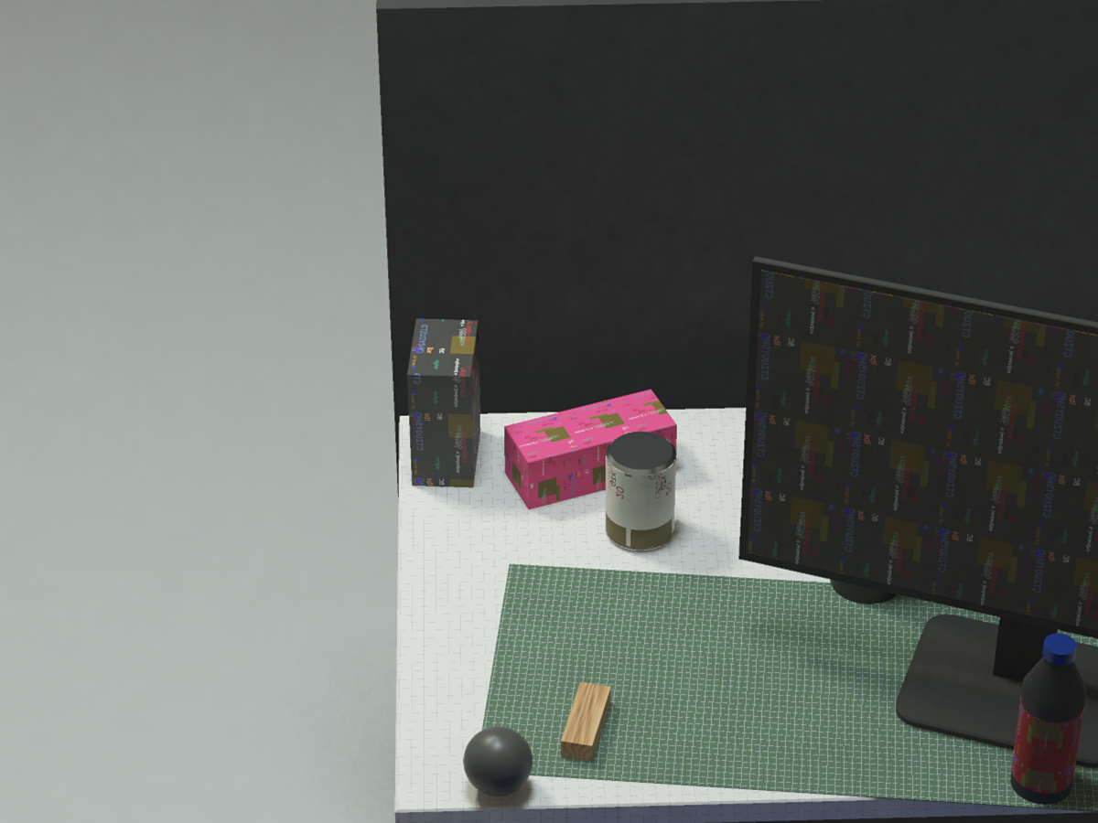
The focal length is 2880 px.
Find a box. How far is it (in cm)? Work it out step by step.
Pixel: (444, 402)
Opposite edges: (443, 319), (443, 486)
Apparent span = 486 - 319 = 167 px
Real span ≈ 18.2 cm
Distance from the camera = focal length × real span / apparent span = 2880 × 18.2 / 167 = 313.9 cm
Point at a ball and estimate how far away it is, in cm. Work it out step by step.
Pixel: (498, 761)
Opposite edges: (497, 726), (497, 796)
Apparent span = 796 - 726 = 70 px
Real span ≈ 6.6 cm
Distance from the camera = focal length × real span / apparent span = 2880 × 6.6 / 70 = 271.5 cm
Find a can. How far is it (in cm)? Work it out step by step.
Pixel: (640, 490)
Opposite edges: (639, 550), (641, 432)
Apparent span = √((641 - 639)² + (550 - 432)²) = 118 px
Real span ≈ 12.7 cm
Distance from the camera = focal length × real span / apparent span = 2880 × 12.7 / 118 = 310.0 cm
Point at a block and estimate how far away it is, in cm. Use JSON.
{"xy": [586, 721], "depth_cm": 281.5}
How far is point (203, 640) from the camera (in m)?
4.292
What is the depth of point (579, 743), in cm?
279.1
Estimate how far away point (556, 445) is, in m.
3.096
